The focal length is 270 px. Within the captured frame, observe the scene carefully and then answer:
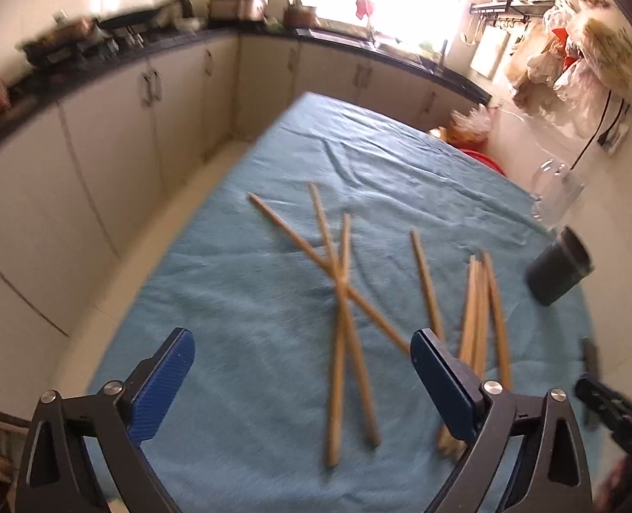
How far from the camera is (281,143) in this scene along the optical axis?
0.356m

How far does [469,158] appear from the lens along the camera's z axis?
0.529 m

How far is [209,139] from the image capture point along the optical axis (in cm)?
134.4

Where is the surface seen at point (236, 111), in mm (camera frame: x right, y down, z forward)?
(-499, -933, 1480)

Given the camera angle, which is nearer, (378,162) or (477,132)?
(378,162)

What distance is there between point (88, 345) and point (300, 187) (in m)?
0.995

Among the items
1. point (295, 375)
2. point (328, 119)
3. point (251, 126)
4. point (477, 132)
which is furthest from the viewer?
point (251, 126)

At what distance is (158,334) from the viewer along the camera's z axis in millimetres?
165

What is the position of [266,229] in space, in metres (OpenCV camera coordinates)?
(-0.047, -0.026, 0.250)

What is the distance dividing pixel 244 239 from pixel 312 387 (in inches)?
5.54

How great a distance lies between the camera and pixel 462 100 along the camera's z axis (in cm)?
112.7

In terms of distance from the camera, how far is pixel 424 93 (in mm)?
1169

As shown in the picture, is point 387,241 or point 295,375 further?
point 387,241

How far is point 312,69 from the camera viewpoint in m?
1.208

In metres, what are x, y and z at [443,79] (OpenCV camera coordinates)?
(0.698, -0.944, 1.078)

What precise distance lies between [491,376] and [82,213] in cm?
103.1

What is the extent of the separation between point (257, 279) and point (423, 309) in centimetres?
15.6

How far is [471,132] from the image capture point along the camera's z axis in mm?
1050

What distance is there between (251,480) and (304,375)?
0.086 m

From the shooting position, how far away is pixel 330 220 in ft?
0.917

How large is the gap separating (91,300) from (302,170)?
967mm

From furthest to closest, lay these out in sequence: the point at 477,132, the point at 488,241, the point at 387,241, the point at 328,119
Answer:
the point at 477,132
the point at 328,119
the point at 488,241
the point at 387,241

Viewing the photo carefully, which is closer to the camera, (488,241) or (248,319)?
(248,319)
